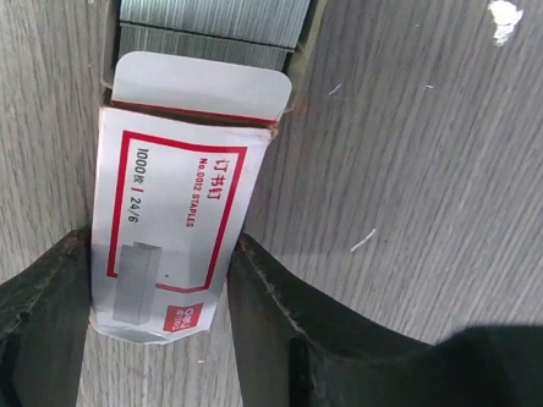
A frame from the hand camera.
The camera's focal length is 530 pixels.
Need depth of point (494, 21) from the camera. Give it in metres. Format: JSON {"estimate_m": 0.123}
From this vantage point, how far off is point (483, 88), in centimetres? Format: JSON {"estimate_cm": 13.2}
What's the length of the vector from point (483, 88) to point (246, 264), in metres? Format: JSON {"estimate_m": 0.069}
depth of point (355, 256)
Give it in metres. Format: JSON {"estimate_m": 0.160}
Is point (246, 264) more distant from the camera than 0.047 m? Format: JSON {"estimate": true}
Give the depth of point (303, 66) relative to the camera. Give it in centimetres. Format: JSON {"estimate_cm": 11.2}
